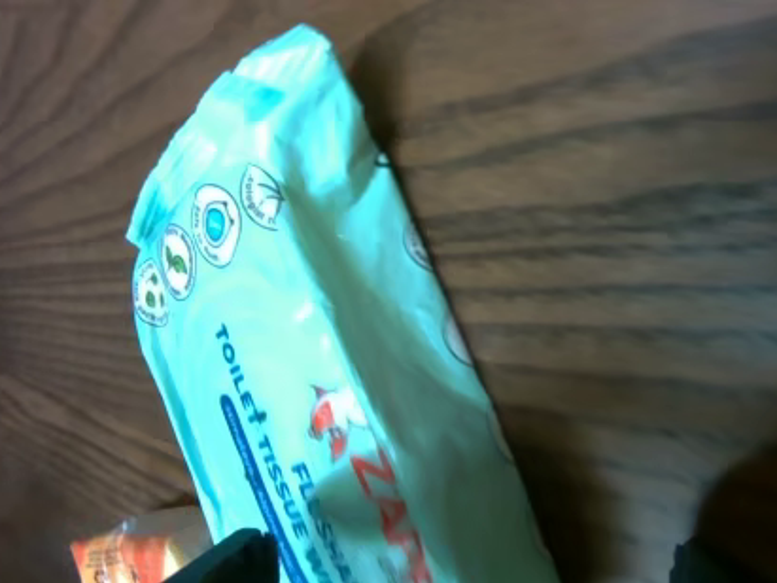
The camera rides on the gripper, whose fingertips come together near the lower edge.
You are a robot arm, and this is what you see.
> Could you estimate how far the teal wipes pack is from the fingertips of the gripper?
Approx. 4.2 cm.
